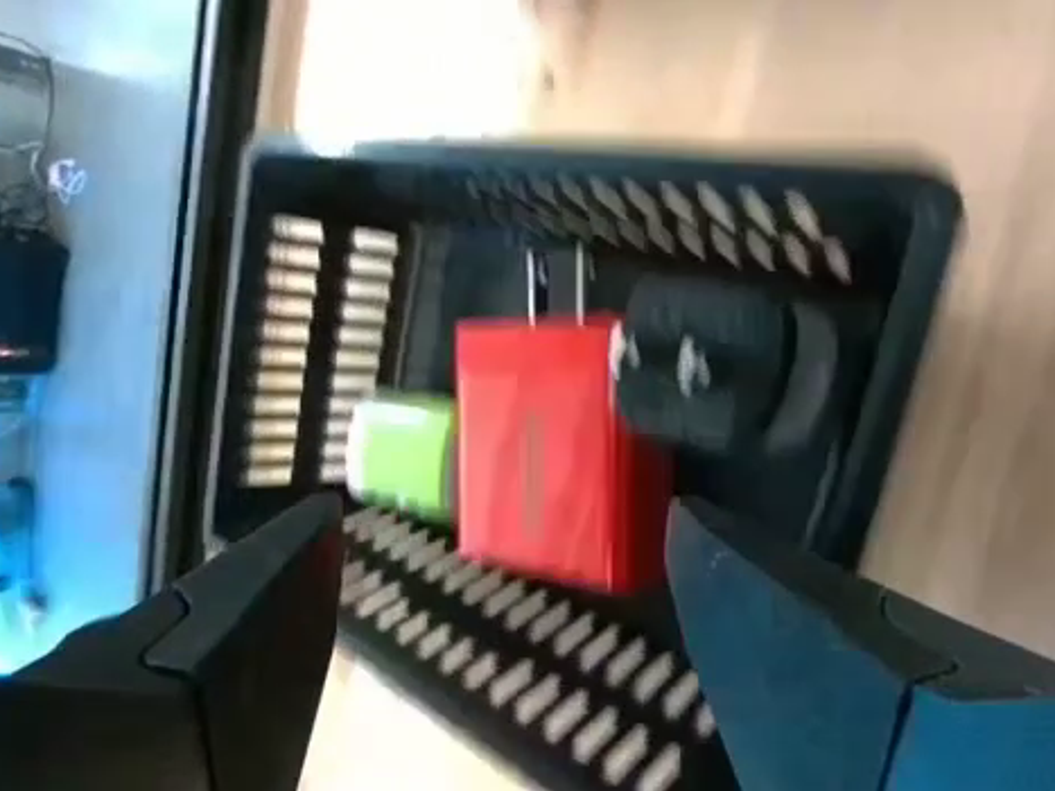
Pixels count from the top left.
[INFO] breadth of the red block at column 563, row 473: 46 mm
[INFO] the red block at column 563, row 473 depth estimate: 151 mm
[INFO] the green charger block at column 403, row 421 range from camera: 187 mm
